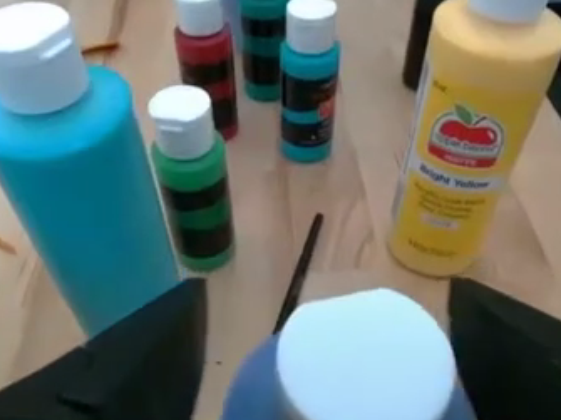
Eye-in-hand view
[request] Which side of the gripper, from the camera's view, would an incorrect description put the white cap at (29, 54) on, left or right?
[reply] right
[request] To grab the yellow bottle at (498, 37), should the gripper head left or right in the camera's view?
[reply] right
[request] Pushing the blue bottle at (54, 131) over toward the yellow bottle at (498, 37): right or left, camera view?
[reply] right
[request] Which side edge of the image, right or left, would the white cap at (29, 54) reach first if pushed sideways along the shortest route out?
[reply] left
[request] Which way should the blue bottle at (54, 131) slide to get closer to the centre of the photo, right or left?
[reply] right
